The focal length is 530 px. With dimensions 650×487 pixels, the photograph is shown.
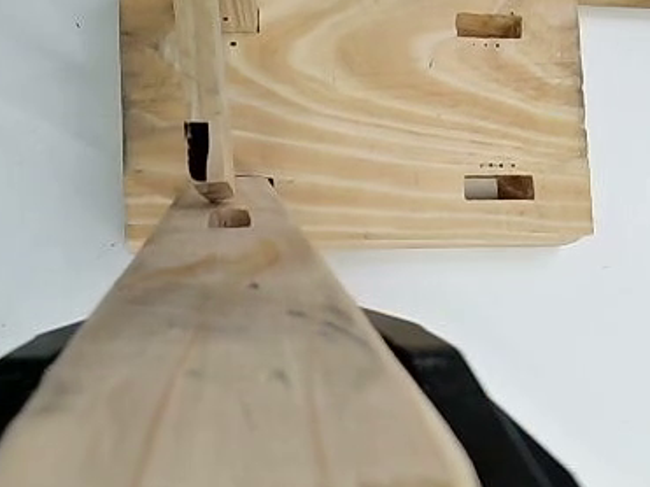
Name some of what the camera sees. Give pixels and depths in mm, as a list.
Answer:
- held leg (218,381): 63 mm
- board (393,102): 246 mm

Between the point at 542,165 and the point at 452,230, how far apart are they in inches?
2.08

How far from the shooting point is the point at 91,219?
24.8 cm

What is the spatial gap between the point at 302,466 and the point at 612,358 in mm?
297

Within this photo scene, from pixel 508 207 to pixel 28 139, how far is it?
0.230 m

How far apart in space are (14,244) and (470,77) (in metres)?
0.226

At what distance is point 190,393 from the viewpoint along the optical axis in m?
0.061

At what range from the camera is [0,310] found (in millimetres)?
230

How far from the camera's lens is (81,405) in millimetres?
59

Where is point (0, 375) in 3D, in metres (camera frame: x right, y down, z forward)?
(-0.043, 0.018, 0.065)

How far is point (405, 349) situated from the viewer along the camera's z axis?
0.075 meters

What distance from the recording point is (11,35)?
251 millimetres

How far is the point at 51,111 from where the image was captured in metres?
0.251

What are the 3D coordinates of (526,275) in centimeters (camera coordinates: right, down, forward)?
(10.4, 1.8, 29.7)

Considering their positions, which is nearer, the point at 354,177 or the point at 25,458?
the point at 25,458

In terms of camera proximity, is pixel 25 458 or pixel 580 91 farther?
pixel 580 91

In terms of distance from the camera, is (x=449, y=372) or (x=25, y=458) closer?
(x=25, y=458)

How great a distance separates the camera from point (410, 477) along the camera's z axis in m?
0.053
